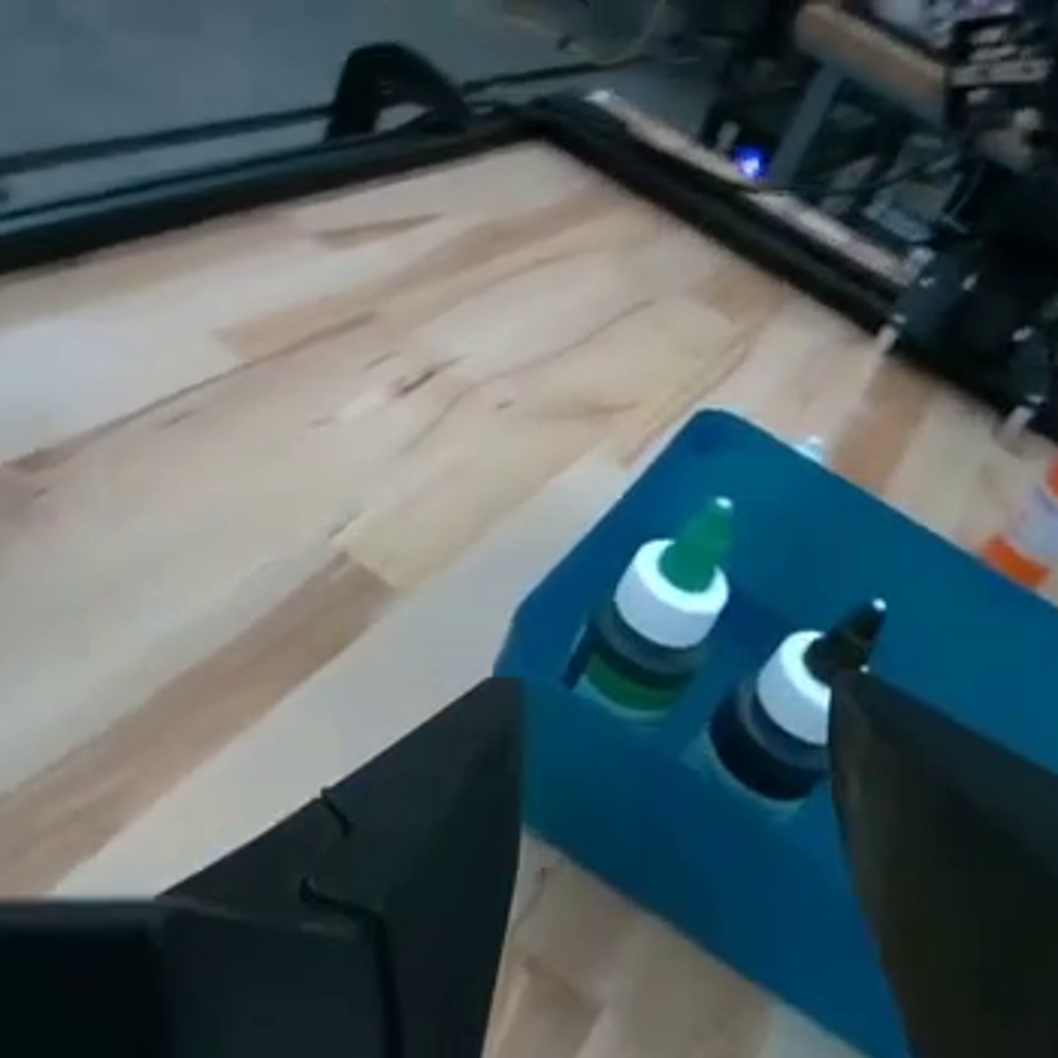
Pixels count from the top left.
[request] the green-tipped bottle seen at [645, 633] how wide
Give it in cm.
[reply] 2.7
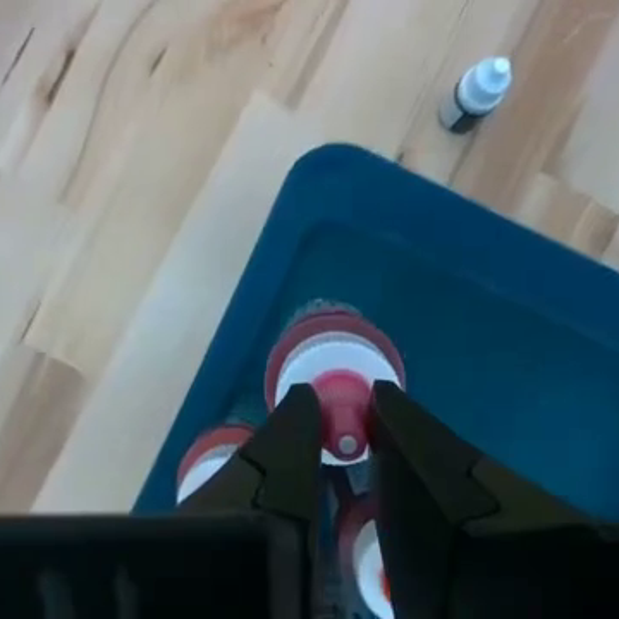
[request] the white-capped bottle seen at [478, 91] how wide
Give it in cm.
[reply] 1.8
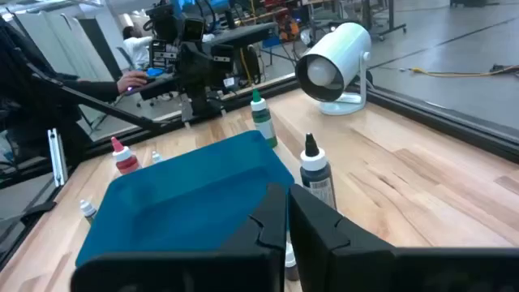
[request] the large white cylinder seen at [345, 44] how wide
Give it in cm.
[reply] 9.7
